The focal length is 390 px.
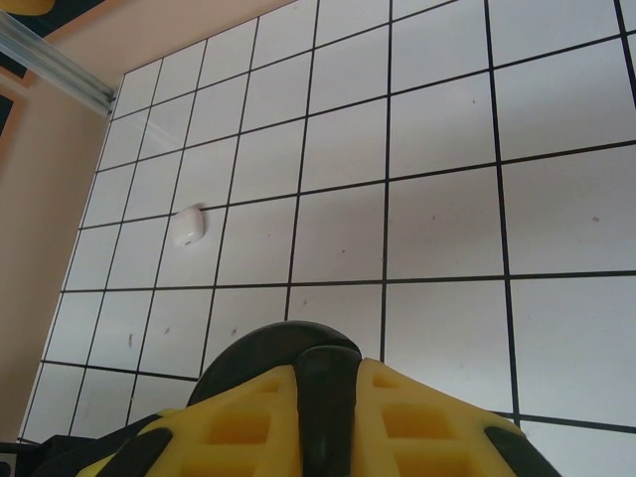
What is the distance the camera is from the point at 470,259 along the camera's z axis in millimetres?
320

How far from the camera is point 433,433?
7.0 centimetres

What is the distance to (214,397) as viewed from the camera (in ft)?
0.242

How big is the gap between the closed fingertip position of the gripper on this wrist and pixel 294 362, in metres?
0.010

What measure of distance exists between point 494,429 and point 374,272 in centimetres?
29.6

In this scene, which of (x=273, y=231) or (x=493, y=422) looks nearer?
(x=493, y=422)

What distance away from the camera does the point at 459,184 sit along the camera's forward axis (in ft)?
1.130

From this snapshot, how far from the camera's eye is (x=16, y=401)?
1.905 feet

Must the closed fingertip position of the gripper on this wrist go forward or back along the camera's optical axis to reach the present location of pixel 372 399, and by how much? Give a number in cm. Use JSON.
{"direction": "back", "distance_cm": 2.1}

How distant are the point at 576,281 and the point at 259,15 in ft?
1.749

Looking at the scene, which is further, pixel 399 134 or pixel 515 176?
pixel 399 134

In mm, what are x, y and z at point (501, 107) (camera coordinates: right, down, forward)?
(164, -121, 349)

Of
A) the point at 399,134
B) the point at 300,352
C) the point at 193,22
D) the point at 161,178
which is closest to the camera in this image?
the point at 300,352

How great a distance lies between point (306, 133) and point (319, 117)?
0.076ft

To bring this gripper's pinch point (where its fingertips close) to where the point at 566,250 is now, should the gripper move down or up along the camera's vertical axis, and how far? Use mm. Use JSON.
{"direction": "up", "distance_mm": 28}

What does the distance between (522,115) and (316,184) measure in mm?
203

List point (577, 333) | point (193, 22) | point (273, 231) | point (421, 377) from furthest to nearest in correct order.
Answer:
point (193, 22), point (273, 231), point (421, 377), point (577, 333)

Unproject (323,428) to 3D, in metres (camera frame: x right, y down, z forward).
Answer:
(0.001, 0.036, 0.076)

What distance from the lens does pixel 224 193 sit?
0.484 m

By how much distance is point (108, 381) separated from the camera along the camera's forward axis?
477mm

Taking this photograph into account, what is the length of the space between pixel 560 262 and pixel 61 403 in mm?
591

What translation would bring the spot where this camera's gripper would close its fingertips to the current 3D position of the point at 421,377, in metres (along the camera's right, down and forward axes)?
(0.080, 0.072, 0.217)

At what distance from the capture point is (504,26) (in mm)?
372

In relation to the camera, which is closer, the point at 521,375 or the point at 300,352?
the point at 300,352

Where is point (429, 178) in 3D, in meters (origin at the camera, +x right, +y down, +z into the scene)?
(0.103, -0.059, 0.361)

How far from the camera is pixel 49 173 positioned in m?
0.658

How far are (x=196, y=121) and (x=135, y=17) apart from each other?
0.202m
